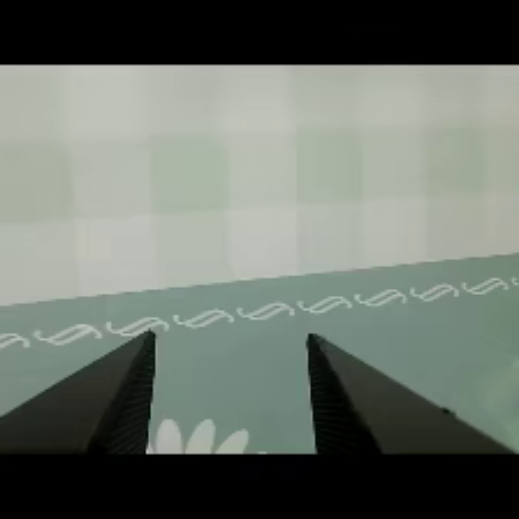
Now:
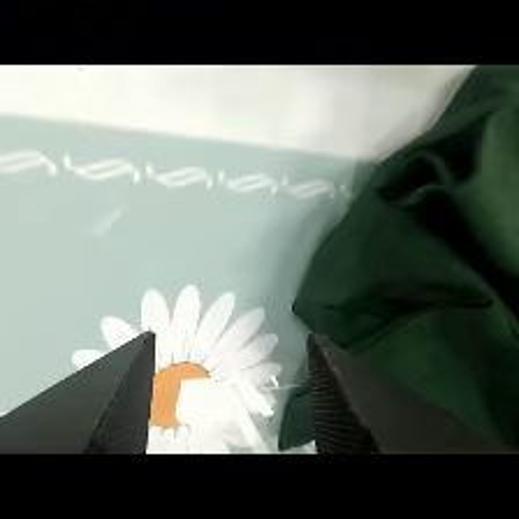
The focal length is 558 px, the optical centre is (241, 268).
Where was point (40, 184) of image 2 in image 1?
[23, 358]
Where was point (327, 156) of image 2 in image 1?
[280, 281]
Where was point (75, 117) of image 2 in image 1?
[43, 299]
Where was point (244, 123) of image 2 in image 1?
[191, 271]
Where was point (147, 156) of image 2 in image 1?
[109, 317]
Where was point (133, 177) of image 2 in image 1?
[100, 336]
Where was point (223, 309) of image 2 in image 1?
[208, 436]
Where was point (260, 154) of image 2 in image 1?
[212, 293]
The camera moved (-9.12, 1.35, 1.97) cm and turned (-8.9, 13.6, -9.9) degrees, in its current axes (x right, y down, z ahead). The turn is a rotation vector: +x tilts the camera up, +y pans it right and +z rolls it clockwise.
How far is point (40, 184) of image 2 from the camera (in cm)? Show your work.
Match in image 1: (23, 358)
Lens distortion: small
With the camera's turn undone = (23, 358) rotated by (8.9, -13.6, 9.9) degrees = (-152, 221)
Disparity in x = -152 - 40 = -192 px
Pixels from centre = -152 - 241 = -393 px
Depth = (focal length * move right - pixels from centre * move ahead) / disparity = (558 * (-9.12) - (-393) * 1.97) / (-192) = (-5088.96 - (-774.21)) / (-192) = -4314.75 / (-192) = 22.5 cm
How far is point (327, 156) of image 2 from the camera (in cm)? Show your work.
Match in image 1: (280, 281)
Lens distortion: small
With the camera's turn undone = (280, 281) rotated by (8.9, -13.6, 9.9) degrees = (152, 189)
Disparity in x = 152 - 327 = -175 px
Pixels from centre = 152 - 241 = -89 px
Depth = (focal length * move right - pixels from centre * move ahead) / disparity = (558 * (-9.12) - (-89) * 1.97) / (-175) = (-5088.96 - (-175.33)) / (-175) = -4913.63 / (-175) = 28.1 cm
